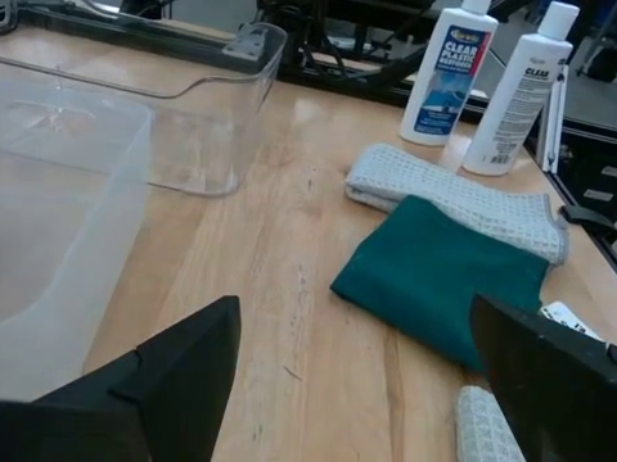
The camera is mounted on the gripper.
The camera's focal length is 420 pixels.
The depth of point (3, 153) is 32cm.
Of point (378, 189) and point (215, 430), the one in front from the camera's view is point (215, 430).
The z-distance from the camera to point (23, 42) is 53cm.
